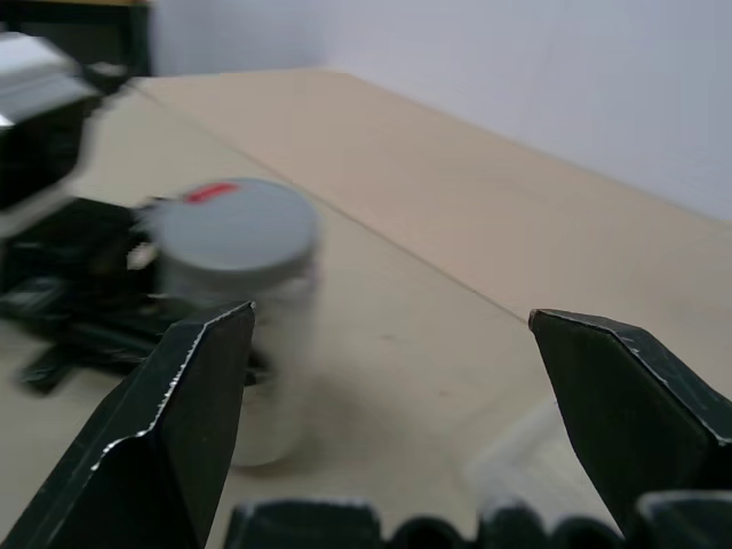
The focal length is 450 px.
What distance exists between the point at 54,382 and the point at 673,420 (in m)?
0.184

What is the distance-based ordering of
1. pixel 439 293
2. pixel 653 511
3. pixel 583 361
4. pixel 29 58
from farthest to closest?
pixel 439 293 → pixel 29 58 → pixel 583 361 → pixel 653 511

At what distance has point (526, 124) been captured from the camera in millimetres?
639

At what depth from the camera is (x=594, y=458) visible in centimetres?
7.9

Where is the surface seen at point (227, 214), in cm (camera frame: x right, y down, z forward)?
(-4.4, -2.0, 15.0)

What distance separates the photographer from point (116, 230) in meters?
0.175

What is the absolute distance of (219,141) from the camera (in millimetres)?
485

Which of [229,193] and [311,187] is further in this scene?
[311,187]

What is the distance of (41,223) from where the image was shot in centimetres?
16.3

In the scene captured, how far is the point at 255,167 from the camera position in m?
0.446

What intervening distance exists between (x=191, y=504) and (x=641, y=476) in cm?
6.7

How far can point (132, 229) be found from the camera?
0.591ft

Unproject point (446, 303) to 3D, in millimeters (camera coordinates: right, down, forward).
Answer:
(62, 21, 325)

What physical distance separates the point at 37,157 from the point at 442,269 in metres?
0.270

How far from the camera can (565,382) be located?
0.293 ft

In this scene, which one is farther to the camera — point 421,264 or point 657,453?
point 421,264

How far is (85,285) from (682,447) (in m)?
0.176

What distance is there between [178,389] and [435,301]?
0.274 m

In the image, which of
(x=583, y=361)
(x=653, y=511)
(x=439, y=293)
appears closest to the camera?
(x=653, y=511)

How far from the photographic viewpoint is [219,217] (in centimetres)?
14.8

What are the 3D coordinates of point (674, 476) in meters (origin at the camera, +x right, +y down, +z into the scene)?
(0.043, 0.028, 0.061)

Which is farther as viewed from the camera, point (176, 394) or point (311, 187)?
point (311, 187)
